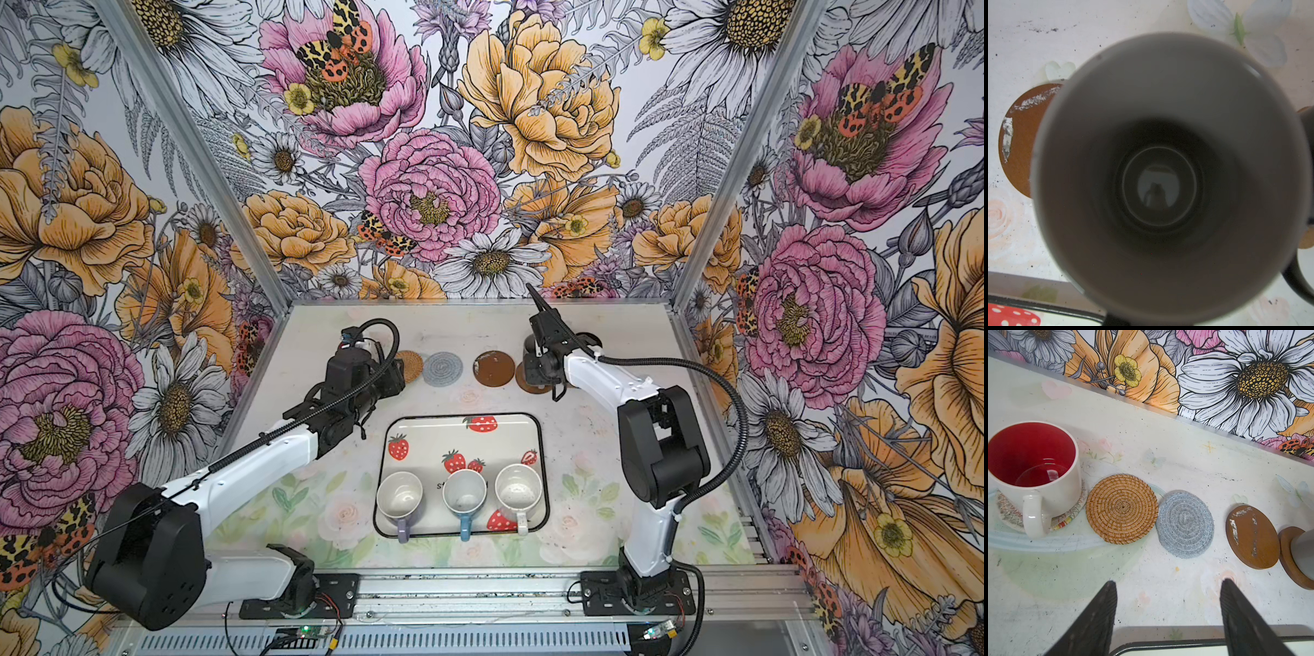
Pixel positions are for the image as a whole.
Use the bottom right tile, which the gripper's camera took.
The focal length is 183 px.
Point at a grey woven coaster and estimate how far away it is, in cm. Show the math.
Position in the image: (1185, 523)
Edge pixels: (1180, 557), (1190, 492)
Size in pixels = sqrt((1190 - 1180)^2 + (557 - 492)^2) = 66 px
True size ≈ 11.0 cm
Distance from the camera = focal length * true size / size in pixels = 183 * 11.0 / 66 = 30.5 cm
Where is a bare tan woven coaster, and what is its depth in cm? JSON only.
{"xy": [1122, 507], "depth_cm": 28.2}
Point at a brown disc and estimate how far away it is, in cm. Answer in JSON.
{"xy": [1253, 537], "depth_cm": 33.1}
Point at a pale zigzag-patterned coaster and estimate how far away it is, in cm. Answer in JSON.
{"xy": [1009, 513], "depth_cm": 22.7}
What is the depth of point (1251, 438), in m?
0.53
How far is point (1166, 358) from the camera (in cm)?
37.4
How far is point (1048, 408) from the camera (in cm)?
33.3
